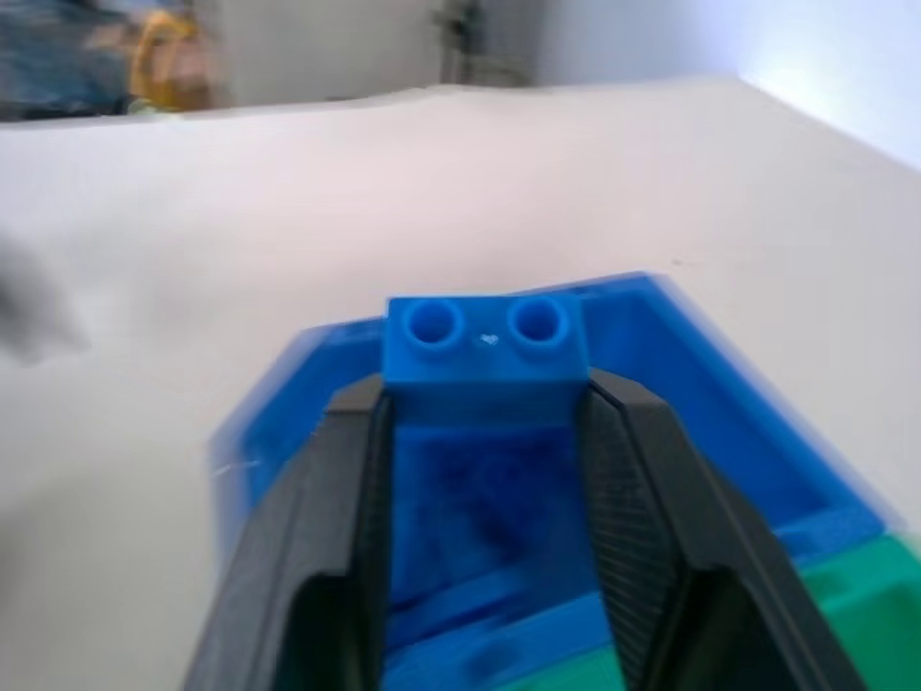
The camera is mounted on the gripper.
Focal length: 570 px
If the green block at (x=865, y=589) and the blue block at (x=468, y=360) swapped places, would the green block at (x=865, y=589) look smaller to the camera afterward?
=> no
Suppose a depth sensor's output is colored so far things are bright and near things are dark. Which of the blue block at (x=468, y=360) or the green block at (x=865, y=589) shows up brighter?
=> the green block
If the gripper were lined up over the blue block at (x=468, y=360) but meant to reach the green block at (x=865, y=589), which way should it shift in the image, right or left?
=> right
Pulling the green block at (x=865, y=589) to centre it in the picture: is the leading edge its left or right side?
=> left
